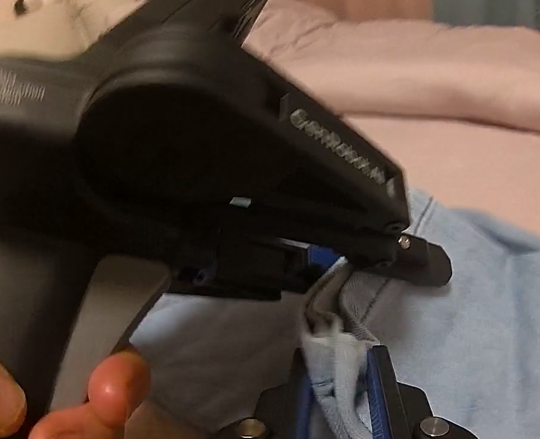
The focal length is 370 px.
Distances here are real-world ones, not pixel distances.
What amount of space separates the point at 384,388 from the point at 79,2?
4.238 feet

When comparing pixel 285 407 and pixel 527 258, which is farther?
pixel 527 258

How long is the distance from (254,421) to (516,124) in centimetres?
47.9

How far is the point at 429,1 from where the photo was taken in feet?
3.312

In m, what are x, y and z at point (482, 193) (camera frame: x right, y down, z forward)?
(0.188, -0.027, 0.295)

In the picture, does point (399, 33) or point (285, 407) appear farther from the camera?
point (399, 33)

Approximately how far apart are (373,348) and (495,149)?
1.162 feet

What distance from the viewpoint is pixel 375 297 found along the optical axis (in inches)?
5.68

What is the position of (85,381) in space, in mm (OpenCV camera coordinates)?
(-52, 41, 86)

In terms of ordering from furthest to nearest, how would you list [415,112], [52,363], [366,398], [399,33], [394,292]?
[399,33], [415,112], [394,292], [366,398], [52,363]

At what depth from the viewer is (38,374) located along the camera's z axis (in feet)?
0.257

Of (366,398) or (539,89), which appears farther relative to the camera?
(539,89)

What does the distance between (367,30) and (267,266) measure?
1.078 m

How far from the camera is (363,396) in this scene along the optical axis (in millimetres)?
104

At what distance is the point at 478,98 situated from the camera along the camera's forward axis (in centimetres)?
41.6

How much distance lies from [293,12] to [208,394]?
1164 millimetres

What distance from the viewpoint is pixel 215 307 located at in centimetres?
20.0

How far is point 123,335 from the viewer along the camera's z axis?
0.094 meters

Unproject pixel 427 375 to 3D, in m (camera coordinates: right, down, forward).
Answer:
(0.061, 0.061, 0.128)

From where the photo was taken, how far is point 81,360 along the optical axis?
86 millimetres

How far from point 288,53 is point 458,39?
43.1 centimetres

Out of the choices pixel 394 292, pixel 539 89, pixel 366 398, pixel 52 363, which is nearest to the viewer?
pixel 52 363

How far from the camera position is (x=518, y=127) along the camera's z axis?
1.307ft
